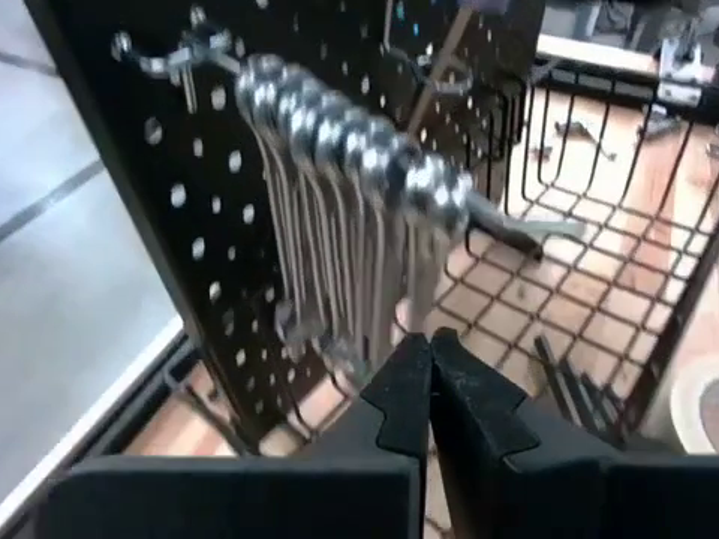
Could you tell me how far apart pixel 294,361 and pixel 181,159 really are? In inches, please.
approximately 6.0 inches

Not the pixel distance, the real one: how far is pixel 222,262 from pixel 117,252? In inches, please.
approximately 63.5 inches

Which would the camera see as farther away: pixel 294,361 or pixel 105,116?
pixel 294,361

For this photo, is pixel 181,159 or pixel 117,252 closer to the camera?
pixel 181,159

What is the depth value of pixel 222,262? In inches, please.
approximately 8.0 inches

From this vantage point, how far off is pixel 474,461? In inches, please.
approximately 2.7 inches

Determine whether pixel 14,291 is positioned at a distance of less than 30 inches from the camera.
no

